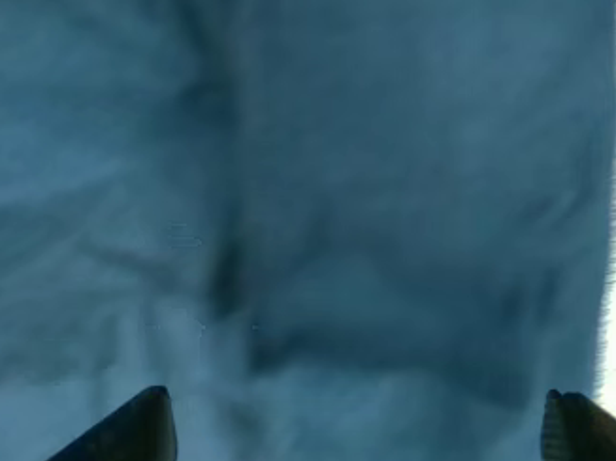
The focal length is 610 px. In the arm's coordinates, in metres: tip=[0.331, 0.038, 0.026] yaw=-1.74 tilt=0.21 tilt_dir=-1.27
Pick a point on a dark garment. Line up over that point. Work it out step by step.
Dark garment: pixel (196, 93)
Going straight down, the gripper lands at: (340, 302)
Offset right in the picture ≈ -0.026 m
Offset up in the picture ≈ 0.045 m
Picture right, in the arm's axes = (cos(yaw), sin(yaw)) = (cos(-1.74), sin(-1.74)) = (-0.168, -0.986)
Picture up, in the arm's axes = (-sin(yaw), cos(yaw)) = (0.986, -0.168)
Move = offset right · picture right + offset up · picture up = -0.026 · (-0.168, -0.986) + 0.045 · (0.986, -0.168) = (0.049, 0.018) m
Goal = tip + move = (0.331, 0.038) + (0.049, 0.018) = (0.380, 0.056) m
Distance to move = √(0.049² + 0.018²) = 0.052 m
Lined up to begin with (within 0.02 m)? 0.052 ≥ 0.02, so no
